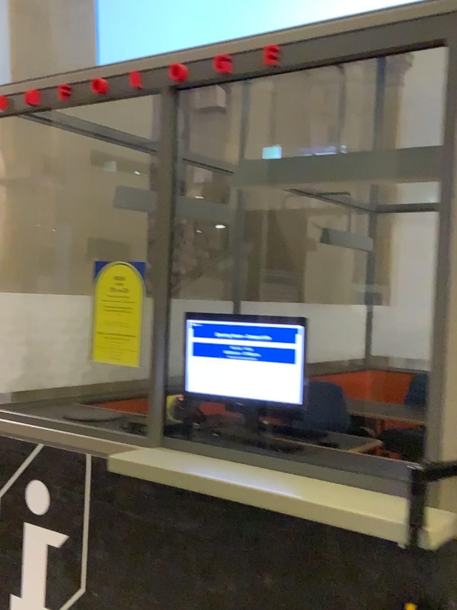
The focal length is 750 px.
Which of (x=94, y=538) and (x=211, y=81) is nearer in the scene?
(x=211, y=81)

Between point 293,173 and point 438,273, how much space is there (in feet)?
3.03

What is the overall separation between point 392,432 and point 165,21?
6.94 feet

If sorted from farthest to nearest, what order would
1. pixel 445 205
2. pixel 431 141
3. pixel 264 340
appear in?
1. pixel 264 340
2. pixel 431 141
3. pixel 445 205

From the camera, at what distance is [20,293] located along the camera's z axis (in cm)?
392

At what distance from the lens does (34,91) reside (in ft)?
11.0

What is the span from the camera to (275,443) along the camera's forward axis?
9.48 feet

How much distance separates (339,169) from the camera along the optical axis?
283 cm

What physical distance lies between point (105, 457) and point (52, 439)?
45cm

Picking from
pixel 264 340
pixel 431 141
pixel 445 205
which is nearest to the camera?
pixel 445 205

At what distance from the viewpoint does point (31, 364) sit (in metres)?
3.98

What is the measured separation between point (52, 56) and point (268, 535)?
3265 millimetres

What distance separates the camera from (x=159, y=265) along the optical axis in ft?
9.56

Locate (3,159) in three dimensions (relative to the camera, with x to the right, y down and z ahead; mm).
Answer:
(-1161, -749, 3890)

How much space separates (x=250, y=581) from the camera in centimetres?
262

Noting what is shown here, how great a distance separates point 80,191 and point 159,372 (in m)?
1.95

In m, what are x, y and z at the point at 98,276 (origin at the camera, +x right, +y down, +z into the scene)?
(-0.54, -0.12, 3.14)

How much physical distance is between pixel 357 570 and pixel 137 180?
9.33 ft

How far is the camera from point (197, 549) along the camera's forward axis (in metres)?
2.76

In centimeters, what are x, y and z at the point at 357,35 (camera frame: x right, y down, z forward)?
(41, -87, 242)

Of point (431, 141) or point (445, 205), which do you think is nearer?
point (445, 205)

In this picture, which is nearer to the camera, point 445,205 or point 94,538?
point 445,205

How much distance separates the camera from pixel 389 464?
256cm
